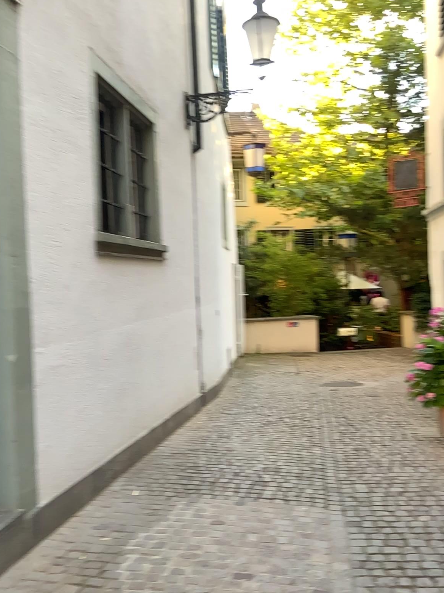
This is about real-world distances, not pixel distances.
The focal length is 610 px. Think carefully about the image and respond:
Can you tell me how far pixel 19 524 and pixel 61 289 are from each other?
1435 millimetres

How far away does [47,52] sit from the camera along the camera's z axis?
3.77 m

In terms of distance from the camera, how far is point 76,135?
4203 millimetres

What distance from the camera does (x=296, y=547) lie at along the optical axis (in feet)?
10.8

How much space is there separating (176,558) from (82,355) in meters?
1.60

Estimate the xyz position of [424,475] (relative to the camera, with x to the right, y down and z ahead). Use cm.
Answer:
(150, 132, 458)

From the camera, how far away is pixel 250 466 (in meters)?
4.85

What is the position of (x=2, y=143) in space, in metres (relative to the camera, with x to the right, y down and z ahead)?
(-1.15, -0.80, 3.16)

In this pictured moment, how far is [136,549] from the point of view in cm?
321

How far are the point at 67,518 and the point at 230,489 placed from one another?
1.17 meters

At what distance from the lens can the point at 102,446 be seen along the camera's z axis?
14.8 ft

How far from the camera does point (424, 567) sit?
304 centimetres

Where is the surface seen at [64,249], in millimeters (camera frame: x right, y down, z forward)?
(-1031, -307, 3973)

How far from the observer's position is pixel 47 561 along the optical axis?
304 cm

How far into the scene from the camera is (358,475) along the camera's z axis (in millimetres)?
4616
